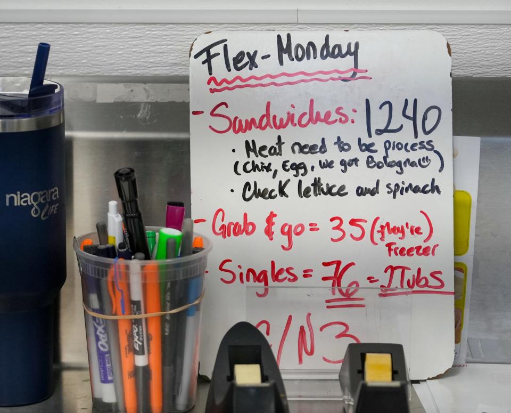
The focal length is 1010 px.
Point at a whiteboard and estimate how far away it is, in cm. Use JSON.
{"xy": [326, 175], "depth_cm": 91.3}
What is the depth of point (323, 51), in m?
0.908
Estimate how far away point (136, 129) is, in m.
0.941
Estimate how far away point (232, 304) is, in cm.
91.8
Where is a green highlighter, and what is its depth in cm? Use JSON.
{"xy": [163, 252], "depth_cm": 83.7}
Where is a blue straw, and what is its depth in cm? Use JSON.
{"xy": [39, 66], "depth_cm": 82.4}
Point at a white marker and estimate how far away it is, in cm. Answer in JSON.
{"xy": [114, 225], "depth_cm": 84.7}
